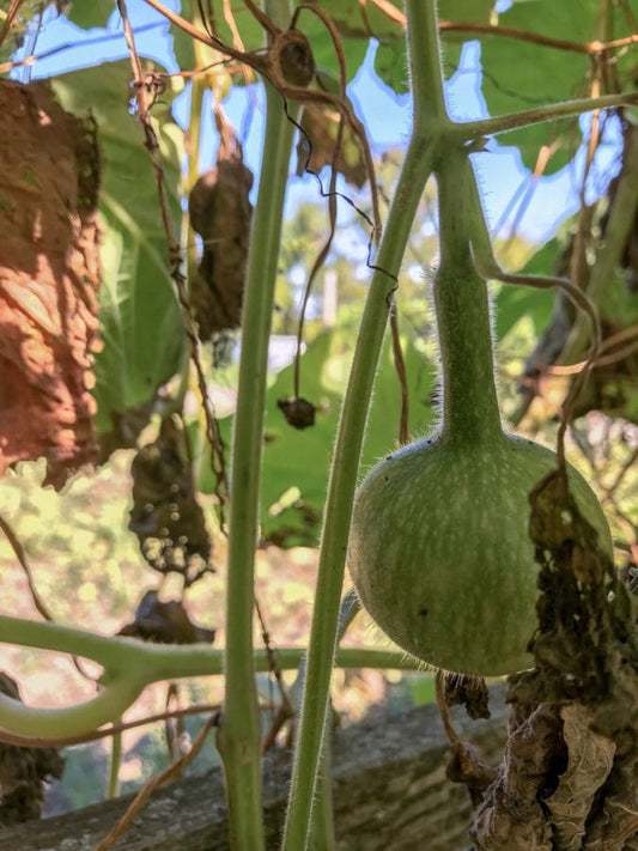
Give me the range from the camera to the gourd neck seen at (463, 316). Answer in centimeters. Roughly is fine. ~46cm.
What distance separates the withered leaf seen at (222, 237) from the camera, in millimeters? ~659mm.
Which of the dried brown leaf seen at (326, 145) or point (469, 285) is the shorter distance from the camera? Point (469, 285).
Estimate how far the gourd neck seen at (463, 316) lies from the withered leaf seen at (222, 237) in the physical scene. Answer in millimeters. ~229mm.
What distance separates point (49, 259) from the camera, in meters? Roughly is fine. ~0.56m.
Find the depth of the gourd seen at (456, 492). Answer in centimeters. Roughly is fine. ~47cm.
